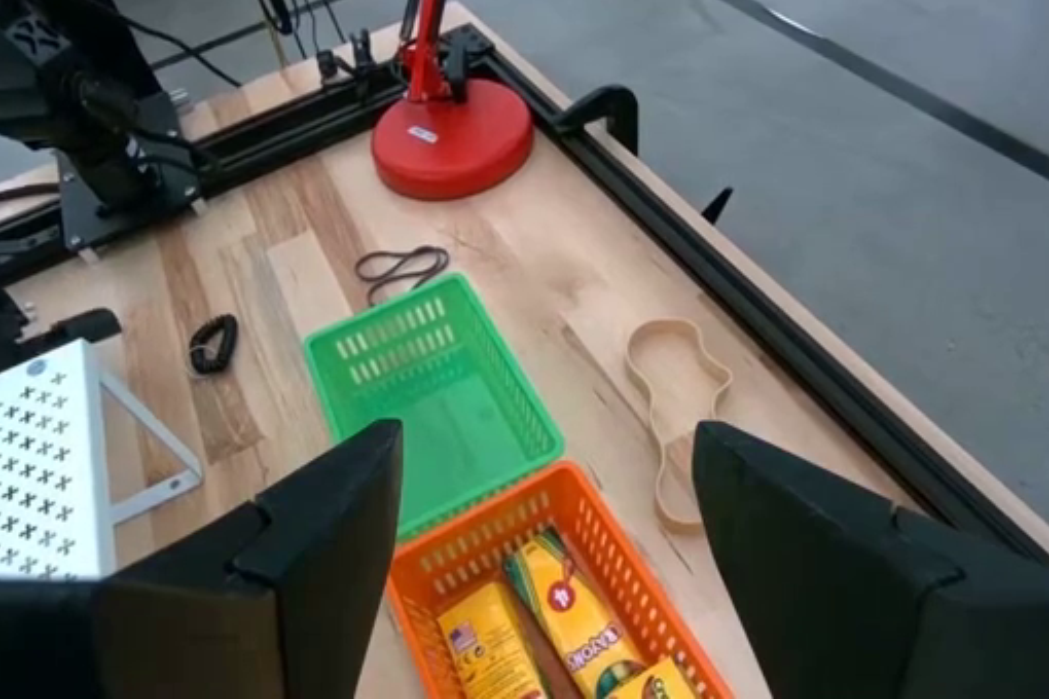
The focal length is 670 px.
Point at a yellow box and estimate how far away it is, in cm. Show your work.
Location: (478, 623)
Edge pixels: (454, 665), (523, 638)
Size in pixels = sqrt((523 - 454)**2 + (665 - 638)**2) = 74 px
Real size ~ 3.7 cm
Depth = focal length * real size / size in pixels = 670 * 3.7 / 74 = 33.5 cm
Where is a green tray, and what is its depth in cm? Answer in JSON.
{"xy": [410, 362], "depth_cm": 46.6}
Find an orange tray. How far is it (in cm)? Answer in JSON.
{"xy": [451, 558], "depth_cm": 35.1}
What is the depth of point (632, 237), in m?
0.517
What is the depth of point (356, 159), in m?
0.636
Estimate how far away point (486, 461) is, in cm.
41.4
